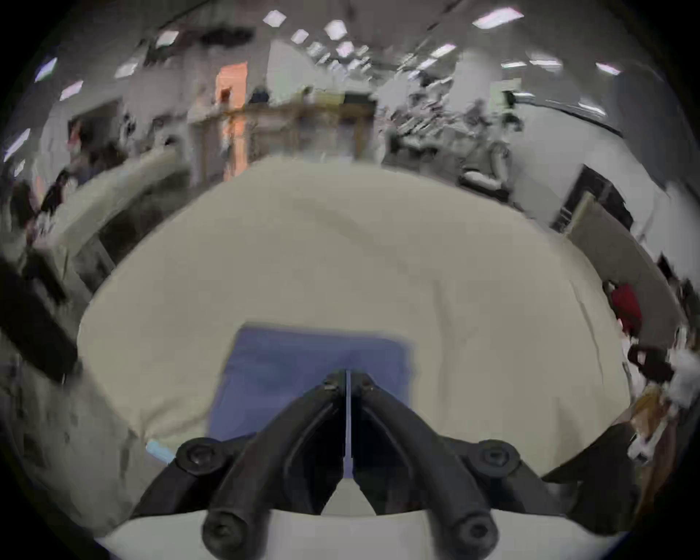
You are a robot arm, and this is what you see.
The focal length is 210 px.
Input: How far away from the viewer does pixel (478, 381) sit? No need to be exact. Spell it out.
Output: ten inches
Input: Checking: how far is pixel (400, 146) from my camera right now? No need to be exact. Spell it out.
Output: one hundred seventeen inches
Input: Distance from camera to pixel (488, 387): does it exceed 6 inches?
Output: yes
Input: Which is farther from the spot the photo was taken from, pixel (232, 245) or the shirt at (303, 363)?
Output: pixel (232, 245)
